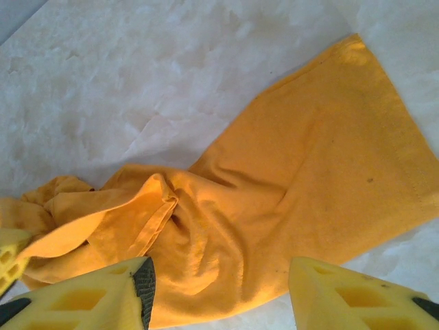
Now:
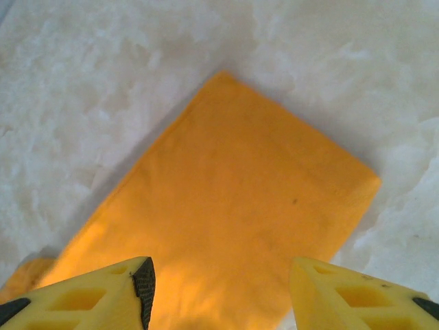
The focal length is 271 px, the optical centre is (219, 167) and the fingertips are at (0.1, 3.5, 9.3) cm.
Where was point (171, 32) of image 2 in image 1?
[268, 8]
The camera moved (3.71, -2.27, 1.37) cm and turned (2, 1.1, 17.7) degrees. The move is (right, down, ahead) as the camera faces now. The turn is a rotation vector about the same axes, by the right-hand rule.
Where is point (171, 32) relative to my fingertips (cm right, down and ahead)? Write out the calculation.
Match in image 1: (268, 8)
Lens distortion: small
Without the rotation = (268, 8) rotated by (-2, -1.1, -17.7) degrees = (214, 14)
Disparity in x = 214 - 171 = 43 px
Pixels from centre = 214 - 219 = -5 px
Depth = (focal length * move right - pixels from centre * move ahead) / disparity = (271 * 3.71 - (-5) * 1.37) / 43 = (1005.41 - (-6.85)) / 43 = 1012.26 / 43 = 23.5 cm
Right of the camera = (x - centre x) * depth / focal length = (171 - 219) * 23.5 / 271 = -4.2 cm
Down from the camera = (y - centre y) * depth / focal length = (32 - 167) * 23.5 / 271 = -11.7 cm
From the fingertips = (right, down, depth) - fingertips = (-4.2, -11.7, 23.5) - (0.1, 3.5, 9.3) = (-4.3, -15.2, 14.2) cm
Between the fingers? no
